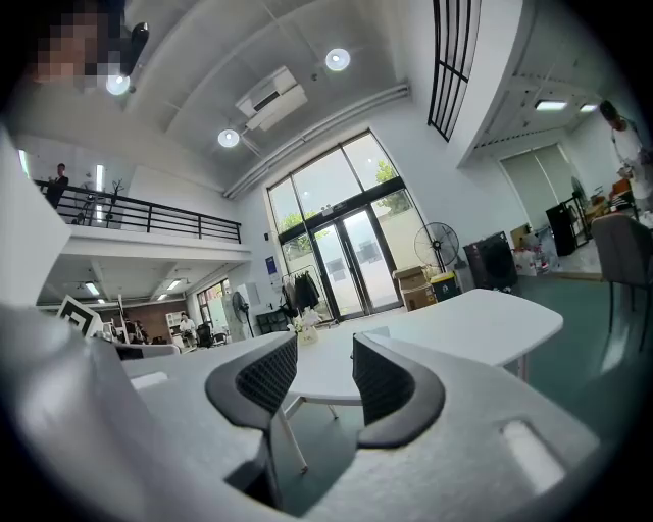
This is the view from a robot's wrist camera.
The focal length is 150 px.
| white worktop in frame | yes |
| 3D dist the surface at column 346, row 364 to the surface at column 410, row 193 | 3.44 m |
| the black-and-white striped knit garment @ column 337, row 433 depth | not found |
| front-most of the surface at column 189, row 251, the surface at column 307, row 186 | the surface at column 189, row 251 |
